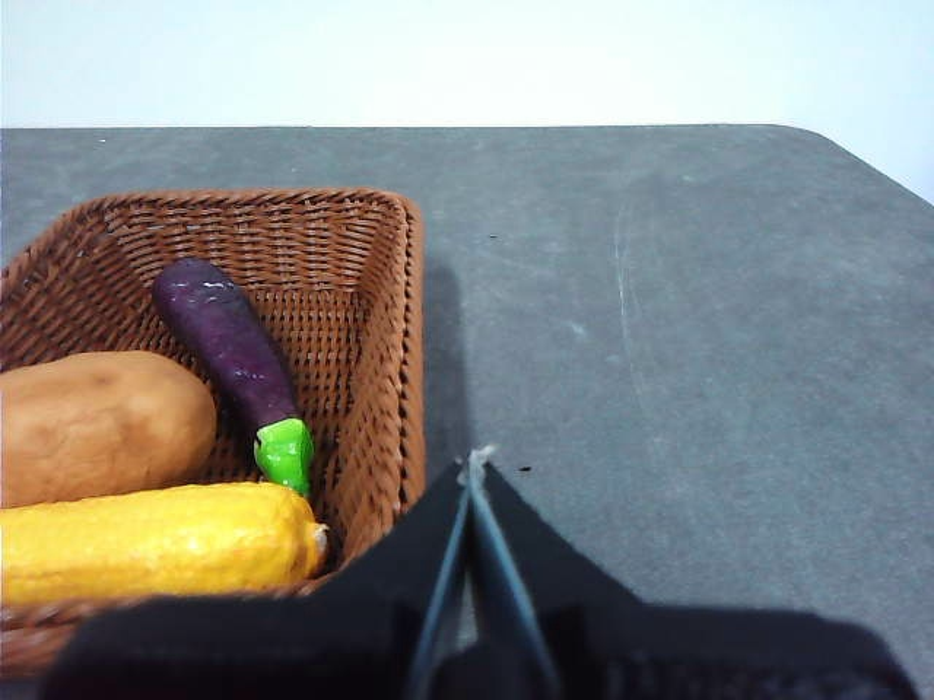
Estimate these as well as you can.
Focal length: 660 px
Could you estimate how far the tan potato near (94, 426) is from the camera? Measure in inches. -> 8.6
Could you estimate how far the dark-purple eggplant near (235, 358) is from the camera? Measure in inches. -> 11.1
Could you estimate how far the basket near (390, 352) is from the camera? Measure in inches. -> 10.0
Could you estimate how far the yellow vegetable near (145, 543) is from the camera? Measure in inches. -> 7.7
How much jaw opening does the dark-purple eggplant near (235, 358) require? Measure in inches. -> 1.2
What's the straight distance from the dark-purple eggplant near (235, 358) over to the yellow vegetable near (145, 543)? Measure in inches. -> 3.9
